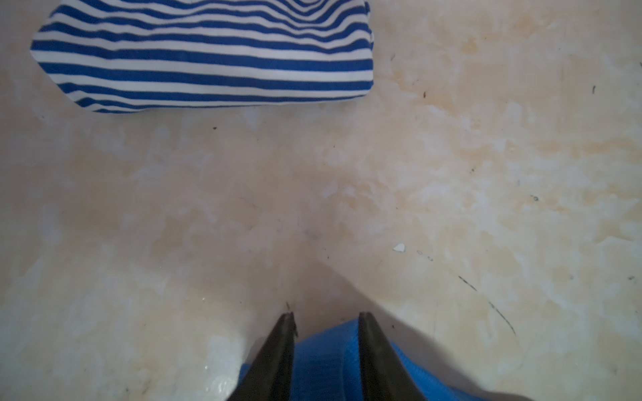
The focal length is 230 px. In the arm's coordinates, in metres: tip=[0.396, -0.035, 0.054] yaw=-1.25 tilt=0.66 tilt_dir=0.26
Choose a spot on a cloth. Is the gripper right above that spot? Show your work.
Cloth: at (130, 56)
Going straight down, the gripper lands at: (318, 301)
Gap right in the image ≈ -0.097 m
Gap up in the image ≈ 0.120 m
Image right, in the arm's axes = (cos(yaw), sin(yaw)) = (cos(-1.25), sin(-1.25)) = (0.315, -0.949)
Image up, in the arm's axes = (-sin(yaw), cos(yaw)) = (0.949, 0.315)
Move = gap right × image right + gap up × image up = -0.097 × (0.315, -0.949) + 0.120 × (0.949, 0.315) = (0.083, 0.130) m
New position = tip + move = (0.396, -0.035) + (0.083, 0.130) = (0.479, 0.095) m
Length of the move = √(0.083² + 0.130²) = 0.154 m
Lined up (within 0.02 m)? 0.154 ≥ 0.02, so no
